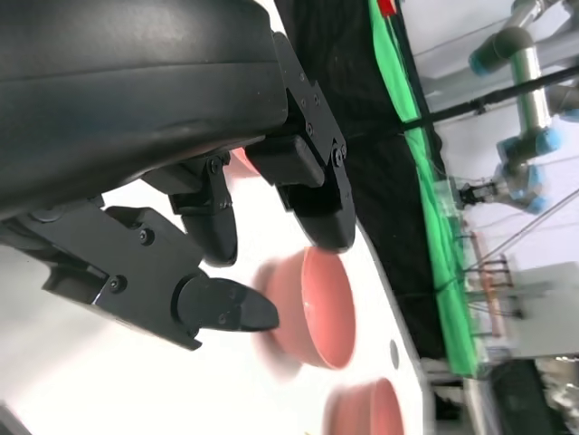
Are the camera and the surface at 72,351 separated by more than 0.4 m? (Y/N)
Answer:
N.
Where along the depth axis is the surface at 437,40, counting from the camera?
Answer:
1.999 m.
Checking: how far is the pink bowl at pixel 316,308 from the surface at 437,40?
Answer:
2.093 m.
At what distance from the camera does the pink bowl at pixel 316,308 appear?
Answer:
0.395 m.
Give me the difference in range between the surface at 468,380 and the surface at 276,83, the first being farther.
Answer:
1.191 m.
the surface at 550,91 further than 1 m from cam
(Y/N)
Answer:
Y.
Distance of the surface at 346,284 from the lens?
Answer:
0.397 m.
Is the surface at 469,62 less than 0.67 m out from the lens? (Y/N)
Answer:
N.
